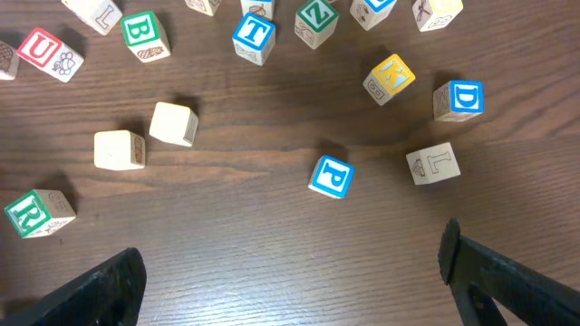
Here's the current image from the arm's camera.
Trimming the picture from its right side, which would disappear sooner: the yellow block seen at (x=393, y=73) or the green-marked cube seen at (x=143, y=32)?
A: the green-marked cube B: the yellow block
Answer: B
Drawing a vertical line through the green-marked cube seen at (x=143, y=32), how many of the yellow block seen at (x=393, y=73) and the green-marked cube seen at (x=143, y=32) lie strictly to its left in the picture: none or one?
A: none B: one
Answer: A
